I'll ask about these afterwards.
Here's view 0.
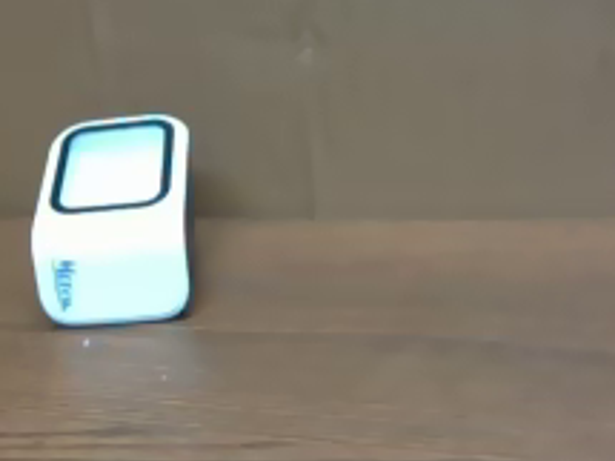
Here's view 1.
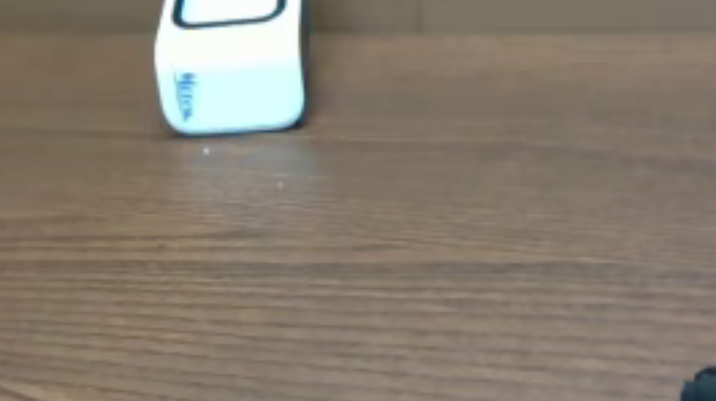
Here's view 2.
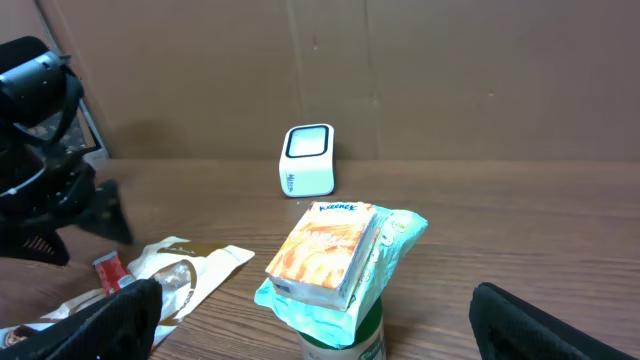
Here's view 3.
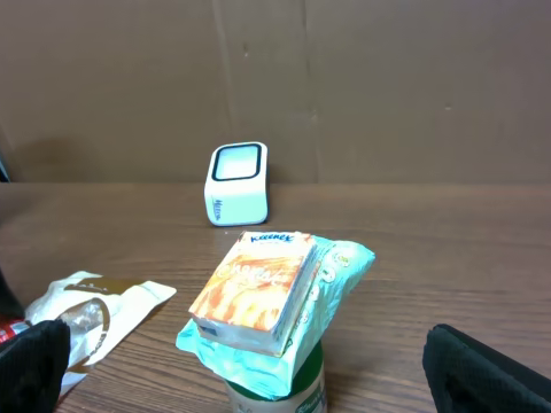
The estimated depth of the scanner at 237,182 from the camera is 53 cm.
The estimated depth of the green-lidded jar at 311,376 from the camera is 22 cm.
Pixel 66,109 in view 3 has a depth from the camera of 76 cm.
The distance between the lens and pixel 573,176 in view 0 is 61 cm.
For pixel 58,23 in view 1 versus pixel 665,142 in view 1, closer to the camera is pixel 665,142 in view 1.
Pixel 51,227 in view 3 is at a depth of 62 cm.
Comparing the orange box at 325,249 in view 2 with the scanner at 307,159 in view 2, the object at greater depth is the scanner.
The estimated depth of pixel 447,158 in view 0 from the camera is 63 cm.
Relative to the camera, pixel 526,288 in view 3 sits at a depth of 37 cm.
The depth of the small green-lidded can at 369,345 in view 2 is 22 cm.
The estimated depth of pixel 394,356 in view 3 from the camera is 31 cm.
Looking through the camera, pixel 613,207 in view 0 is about 62 cm away.
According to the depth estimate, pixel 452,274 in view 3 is 40 cm from the camera.
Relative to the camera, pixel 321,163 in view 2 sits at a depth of 52 cm.
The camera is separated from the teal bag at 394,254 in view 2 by 24 cm.
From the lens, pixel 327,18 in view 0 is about 60 cm away.
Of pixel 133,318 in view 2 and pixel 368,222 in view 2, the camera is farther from pixel 368,222 in view 2.
